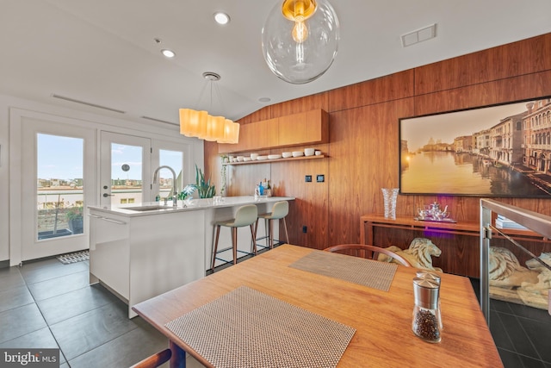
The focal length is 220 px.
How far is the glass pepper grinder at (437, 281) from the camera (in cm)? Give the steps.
Edge pixels: (416, 272), (442, 329)
True size ≈ 19.4 cm
Size in the image = √((442 - 416)² + (329 - 272)²) = 63 px
Distance = focal length × true size / size in the image = 220 × 19.4 / 63 = 67.7 cm
